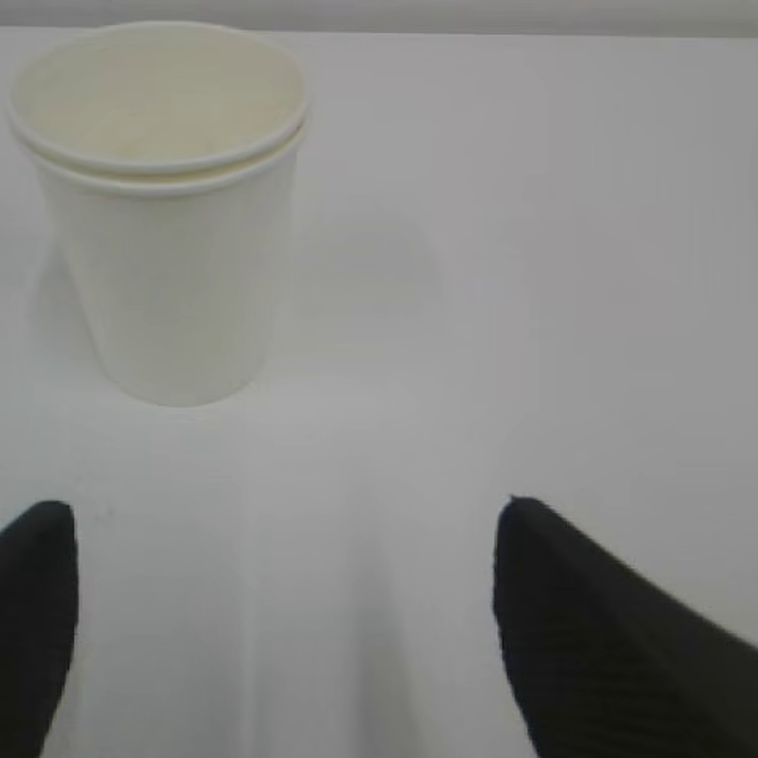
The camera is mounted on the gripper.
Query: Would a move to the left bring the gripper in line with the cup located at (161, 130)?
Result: Yes
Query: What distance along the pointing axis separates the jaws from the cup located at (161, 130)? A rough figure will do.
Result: 5 inches
